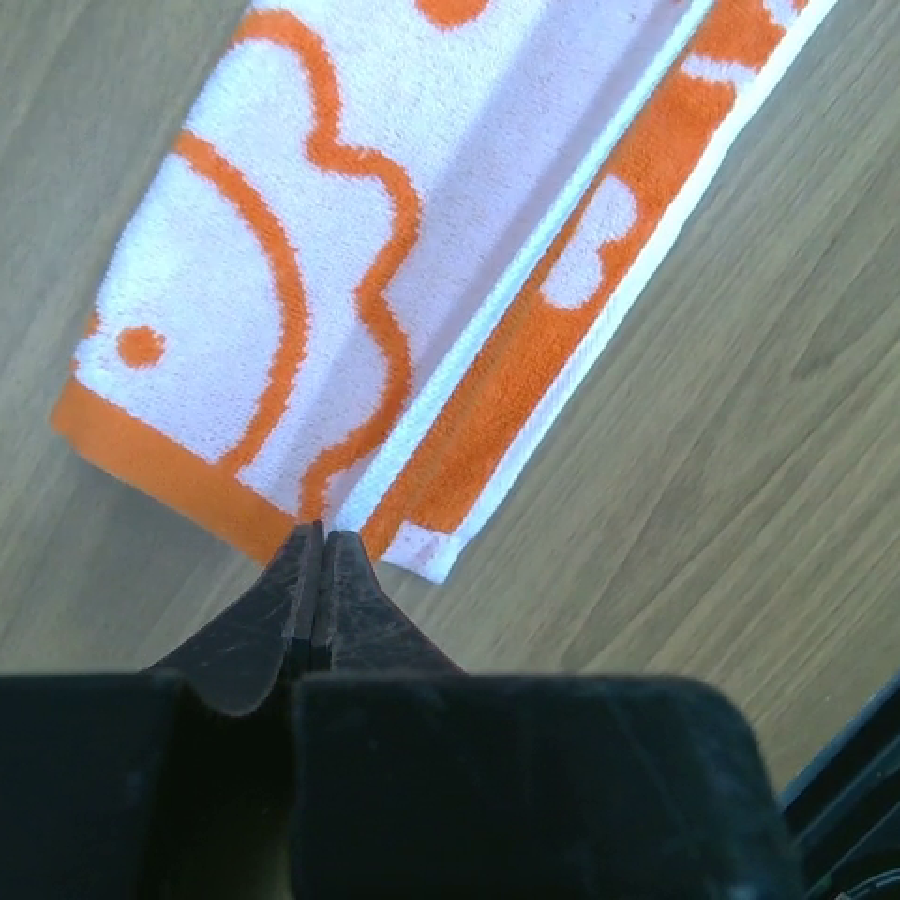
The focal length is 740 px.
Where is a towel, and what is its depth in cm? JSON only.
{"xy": [411, 207], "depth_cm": 18.7}
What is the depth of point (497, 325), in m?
0.198
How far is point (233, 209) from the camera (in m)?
0.180
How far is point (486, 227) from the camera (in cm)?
19.0
